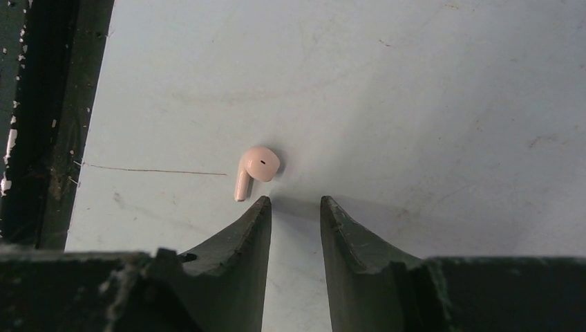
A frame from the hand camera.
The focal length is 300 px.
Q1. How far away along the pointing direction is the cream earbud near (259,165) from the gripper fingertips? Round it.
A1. 1 centimeter

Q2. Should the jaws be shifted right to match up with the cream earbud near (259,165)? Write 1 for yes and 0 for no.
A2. 0

